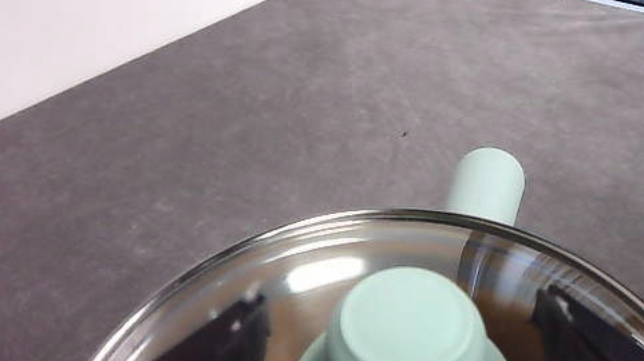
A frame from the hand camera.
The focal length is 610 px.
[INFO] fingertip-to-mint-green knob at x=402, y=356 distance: 0.6 inches.
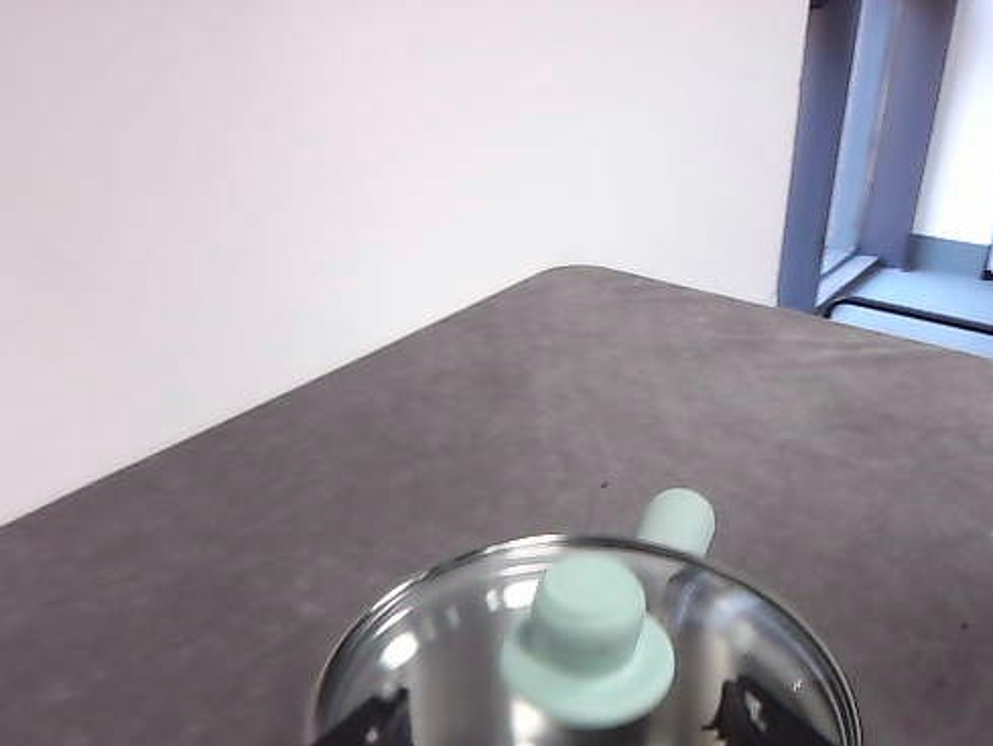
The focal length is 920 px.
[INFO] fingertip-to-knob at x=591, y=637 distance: 4.8 inches.
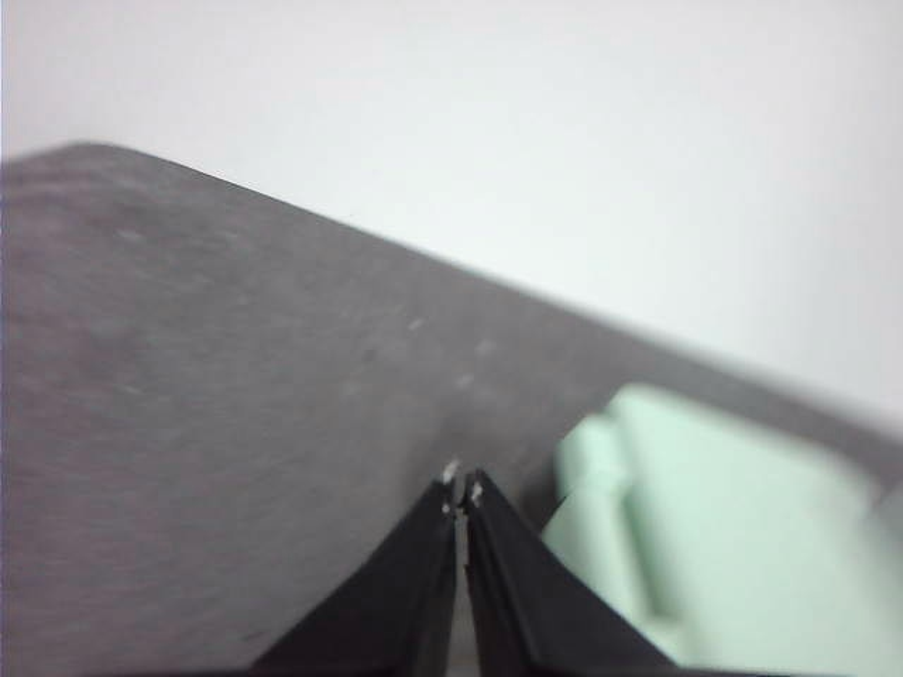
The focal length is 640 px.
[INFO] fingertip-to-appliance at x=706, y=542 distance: 6.7 inches.
